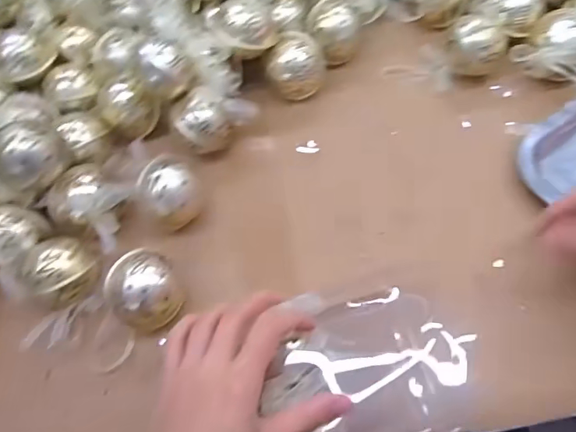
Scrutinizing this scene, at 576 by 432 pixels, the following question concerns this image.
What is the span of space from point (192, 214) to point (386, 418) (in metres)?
0.222

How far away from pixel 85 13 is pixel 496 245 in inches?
17.48

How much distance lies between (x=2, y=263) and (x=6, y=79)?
0.656ft

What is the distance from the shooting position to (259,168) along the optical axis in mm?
459

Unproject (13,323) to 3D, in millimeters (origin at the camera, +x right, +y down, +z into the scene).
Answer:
(-219, 85, 399)

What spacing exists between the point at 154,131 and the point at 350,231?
207mm

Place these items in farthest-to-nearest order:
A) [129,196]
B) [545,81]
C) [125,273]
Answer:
[545,81] → [129,196] → [125,273]

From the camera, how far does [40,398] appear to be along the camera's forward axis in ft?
1.301

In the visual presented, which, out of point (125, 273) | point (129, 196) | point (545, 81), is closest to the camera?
point (125, 273)

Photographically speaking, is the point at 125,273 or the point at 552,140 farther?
the point at 552,140

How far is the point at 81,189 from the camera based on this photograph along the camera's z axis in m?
0.408

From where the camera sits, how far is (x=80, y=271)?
390 millimetres

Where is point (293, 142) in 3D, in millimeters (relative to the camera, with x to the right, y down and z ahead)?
(5, -71, 475)

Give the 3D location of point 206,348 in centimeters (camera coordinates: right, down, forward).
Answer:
(-5.0, 8.3, 31.0)

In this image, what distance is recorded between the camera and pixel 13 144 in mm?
384

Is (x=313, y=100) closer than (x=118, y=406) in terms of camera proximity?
No

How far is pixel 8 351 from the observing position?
1.319ft

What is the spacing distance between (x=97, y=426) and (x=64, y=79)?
0.308 metres

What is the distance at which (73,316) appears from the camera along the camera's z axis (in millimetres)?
396

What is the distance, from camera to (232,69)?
488 millimetres

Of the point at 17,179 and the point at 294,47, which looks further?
the point at 294,47

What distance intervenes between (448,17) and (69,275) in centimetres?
41.0

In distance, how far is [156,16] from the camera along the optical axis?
1.549 ft
